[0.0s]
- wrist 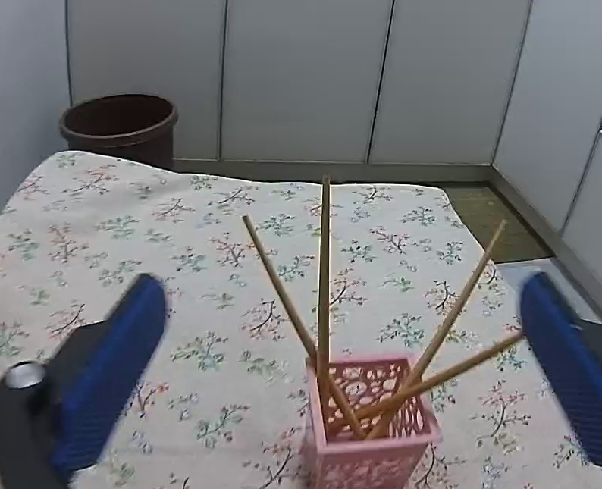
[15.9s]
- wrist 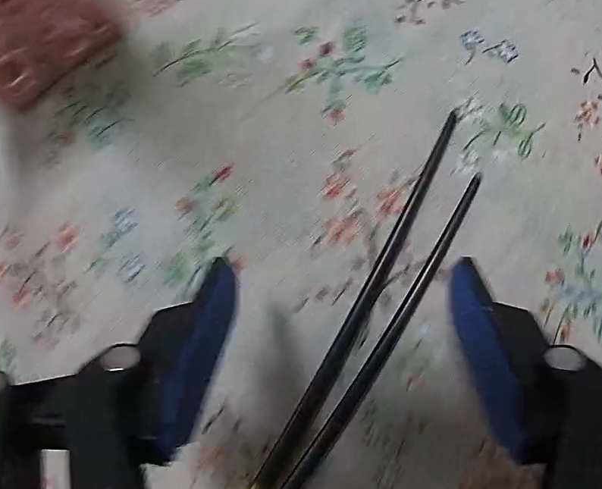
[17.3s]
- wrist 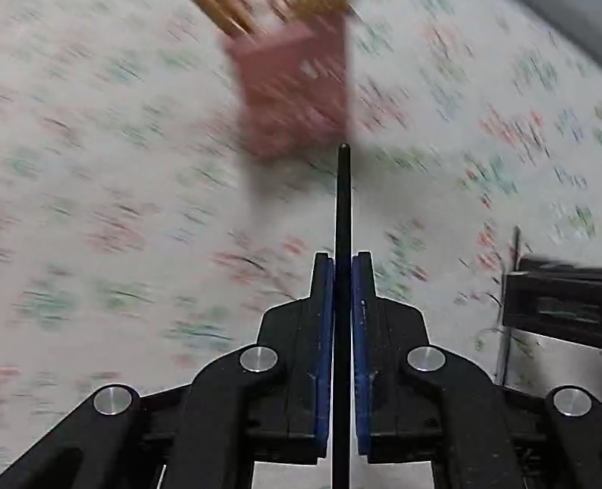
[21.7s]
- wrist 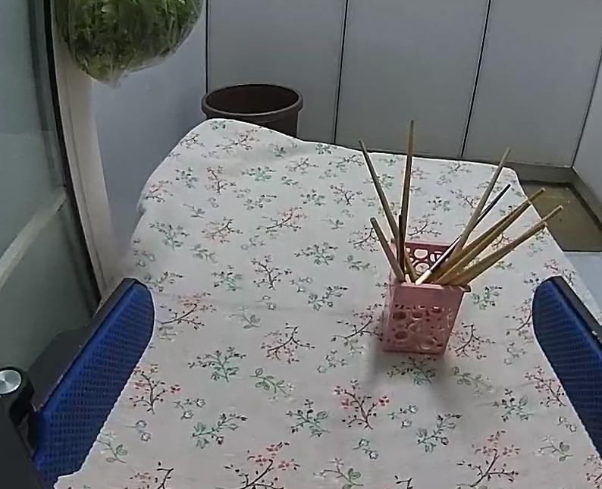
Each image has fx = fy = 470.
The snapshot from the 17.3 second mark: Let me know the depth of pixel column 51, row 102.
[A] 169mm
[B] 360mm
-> [B] 360mm
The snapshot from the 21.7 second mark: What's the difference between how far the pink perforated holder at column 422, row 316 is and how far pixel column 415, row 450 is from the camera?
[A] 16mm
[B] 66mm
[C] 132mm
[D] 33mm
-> [B] 66mm
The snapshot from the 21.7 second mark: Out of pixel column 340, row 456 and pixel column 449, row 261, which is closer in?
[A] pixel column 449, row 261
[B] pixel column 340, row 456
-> [B] pixel column 340, row 456
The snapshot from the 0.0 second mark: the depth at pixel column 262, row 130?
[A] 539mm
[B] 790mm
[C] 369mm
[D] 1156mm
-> [D] 1156mm
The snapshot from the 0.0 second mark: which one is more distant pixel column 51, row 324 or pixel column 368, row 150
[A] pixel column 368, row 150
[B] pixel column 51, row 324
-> [A] pixel column 368, row 150
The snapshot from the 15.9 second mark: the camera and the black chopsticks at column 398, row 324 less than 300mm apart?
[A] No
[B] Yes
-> [B] Yes
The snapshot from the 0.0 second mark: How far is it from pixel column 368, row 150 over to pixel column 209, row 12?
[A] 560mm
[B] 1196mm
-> [A] 560mm
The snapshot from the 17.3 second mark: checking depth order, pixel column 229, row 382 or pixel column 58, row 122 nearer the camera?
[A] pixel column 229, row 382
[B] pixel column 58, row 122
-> [A] pixel column 229, row 382
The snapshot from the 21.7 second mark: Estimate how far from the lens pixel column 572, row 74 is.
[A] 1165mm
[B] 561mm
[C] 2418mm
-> [A] 1165mm
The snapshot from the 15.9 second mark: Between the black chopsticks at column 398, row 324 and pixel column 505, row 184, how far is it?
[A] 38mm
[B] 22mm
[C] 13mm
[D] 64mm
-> [D] 64mm
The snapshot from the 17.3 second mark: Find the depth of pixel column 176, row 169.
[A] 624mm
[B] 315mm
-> [B] 315mm
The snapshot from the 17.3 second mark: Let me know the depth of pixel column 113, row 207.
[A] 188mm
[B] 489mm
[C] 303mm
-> [C] 303mm
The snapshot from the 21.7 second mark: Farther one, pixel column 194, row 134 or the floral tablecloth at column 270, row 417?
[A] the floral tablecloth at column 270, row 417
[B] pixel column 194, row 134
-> [B] pixel column 194, row 134
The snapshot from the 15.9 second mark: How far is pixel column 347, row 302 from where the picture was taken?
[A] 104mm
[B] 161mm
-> [B] 161mm
